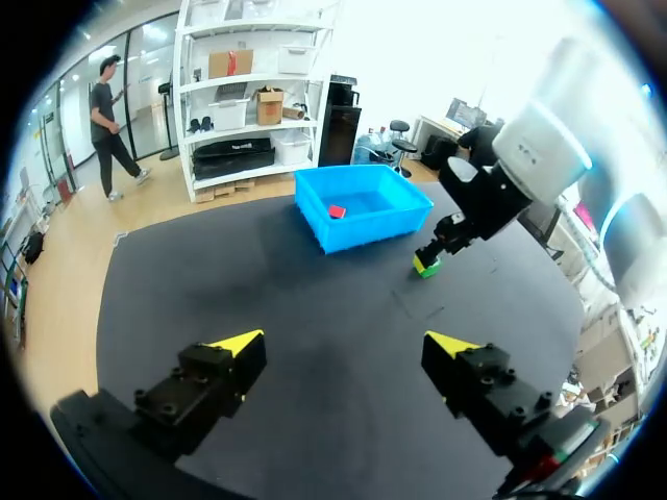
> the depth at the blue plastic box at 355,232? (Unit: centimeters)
About 34.9 cm.
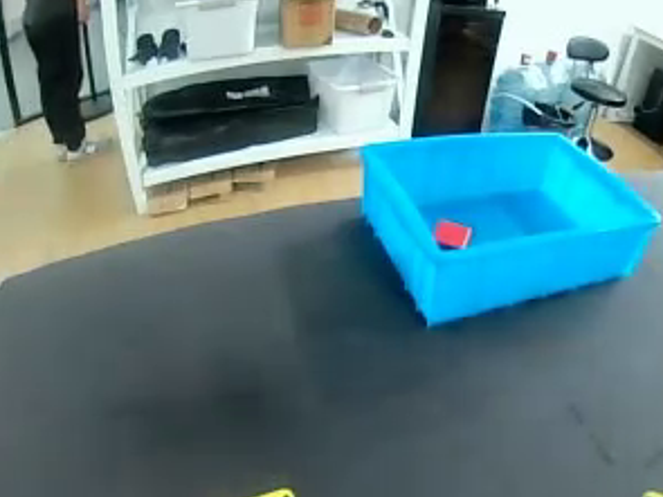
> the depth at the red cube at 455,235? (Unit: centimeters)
About 37.7 cm.
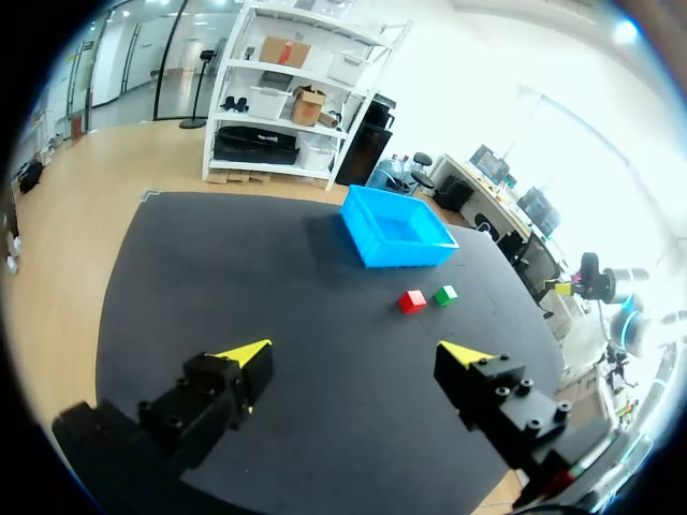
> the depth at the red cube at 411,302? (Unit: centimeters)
About 36.0 cm.
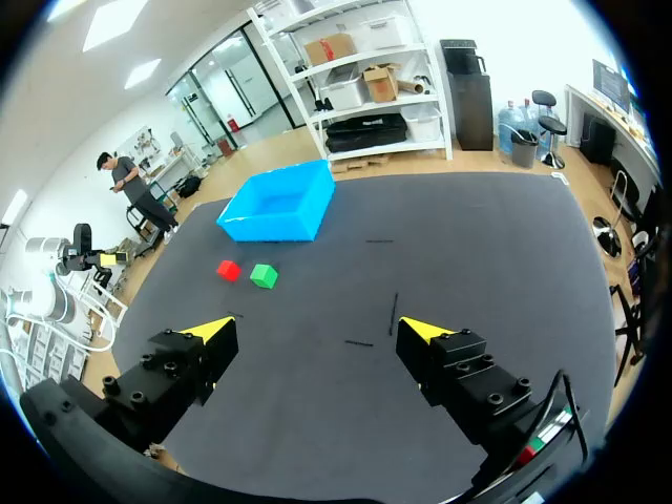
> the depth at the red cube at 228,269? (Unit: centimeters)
About 40.4 cm.
